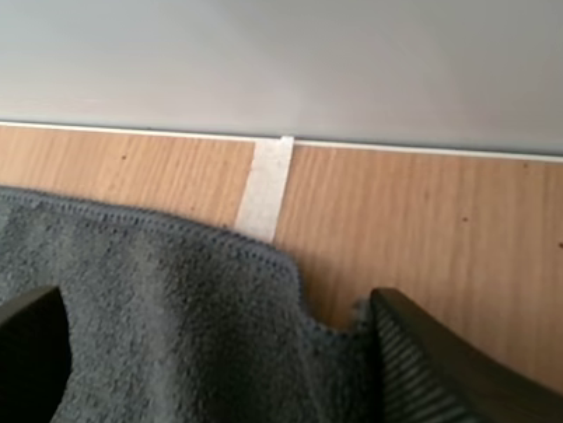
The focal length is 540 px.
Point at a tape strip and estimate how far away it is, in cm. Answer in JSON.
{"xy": [268, 174], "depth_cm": 14.7}
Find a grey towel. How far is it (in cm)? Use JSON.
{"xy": [206, 376], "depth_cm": 13.6}
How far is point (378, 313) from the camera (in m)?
0.11
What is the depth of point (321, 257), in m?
0.13
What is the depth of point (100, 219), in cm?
16.4
